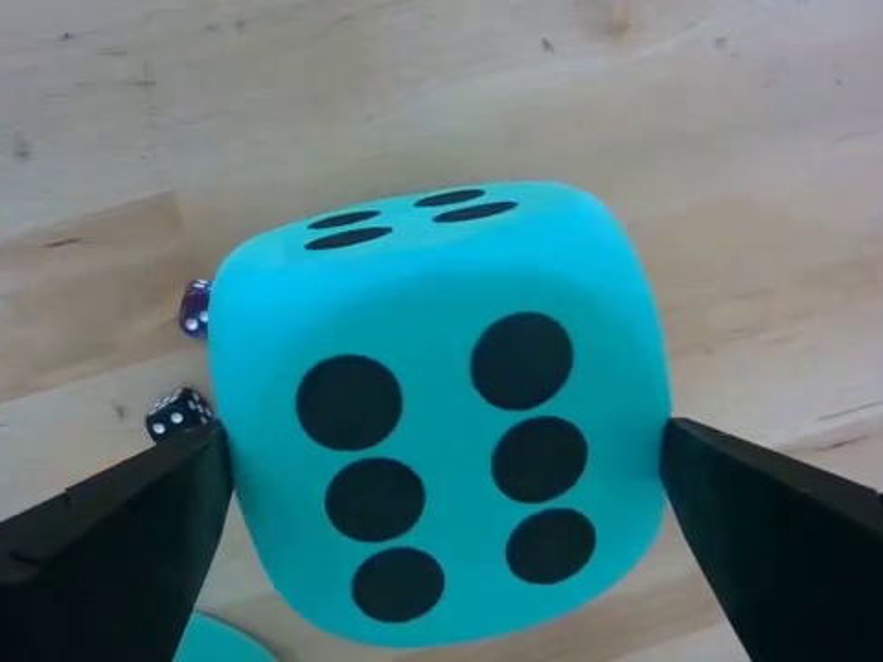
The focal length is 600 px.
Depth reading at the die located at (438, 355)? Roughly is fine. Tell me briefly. 0.10 m or so.
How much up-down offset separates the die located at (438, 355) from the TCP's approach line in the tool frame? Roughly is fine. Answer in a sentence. Move 0.02 m up.
